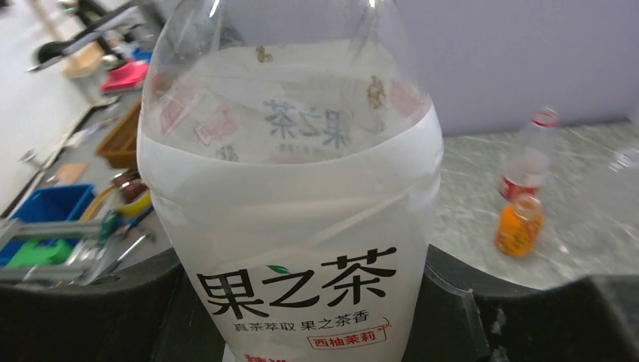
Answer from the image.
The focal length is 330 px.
### what depth is the spot at [552, 144] at
Report lengths in centimetres.
50.7

### what depth is the spot at [29, 238] at
Report lengths in centimetres.
79.7

### what depth is the spot at [33, 163] at
Report lengths in centimetres.
230.5

### what depth is the spot at [179, 88] at
Report lengths in centimetres.
7.2

### what depth is the spot at [264, 129] at
Report lengths in centimetres.
6.6

### what depth is the spot at [306, 51] at
Report lengths in centimetres.
7.1

